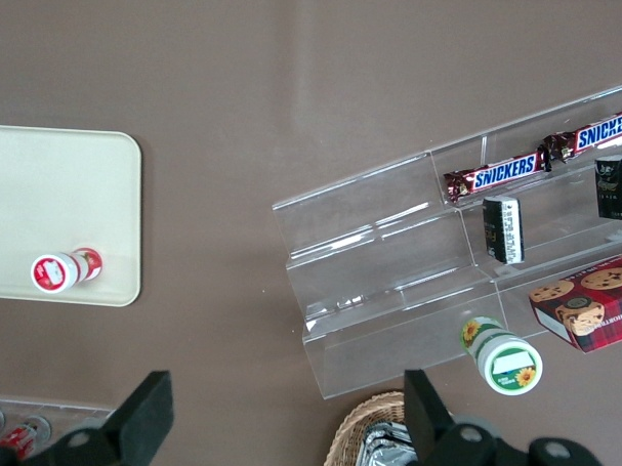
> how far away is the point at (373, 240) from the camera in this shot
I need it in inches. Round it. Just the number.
23
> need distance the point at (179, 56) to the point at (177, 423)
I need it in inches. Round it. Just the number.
22
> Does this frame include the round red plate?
Nope
